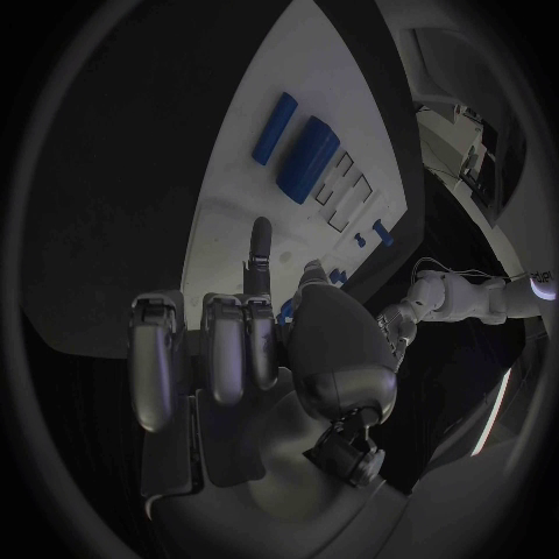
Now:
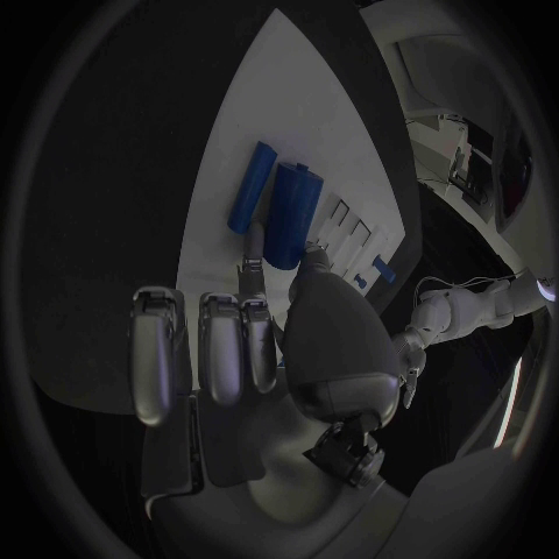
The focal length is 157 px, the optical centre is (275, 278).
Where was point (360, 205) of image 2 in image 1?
[366, 168]
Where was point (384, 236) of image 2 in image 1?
[386, 203]
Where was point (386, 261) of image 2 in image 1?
[386, 228]
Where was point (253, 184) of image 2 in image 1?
[276, 124]
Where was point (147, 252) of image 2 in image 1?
[176, 172]
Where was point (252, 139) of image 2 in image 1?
[277, 89]
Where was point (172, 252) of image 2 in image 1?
[199, 174]
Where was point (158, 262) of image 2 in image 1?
[185, 183]
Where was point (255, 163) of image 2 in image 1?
[279, 108]
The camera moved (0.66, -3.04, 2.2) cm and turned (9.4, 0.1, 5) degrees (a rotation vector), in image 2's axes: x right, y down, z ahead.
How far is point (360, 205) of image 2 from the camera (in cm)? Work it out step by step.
Same point in image 1: (366, 168)
Lens distortion: too large to triangulate
Depth by eye ≈ 16.3 cm
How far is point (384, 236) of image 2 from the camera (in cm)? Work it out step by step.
Same point in image 1: (386, 203)
Lens distortion: too large to triangulate
Depth by eye ≈ 22.7 cm
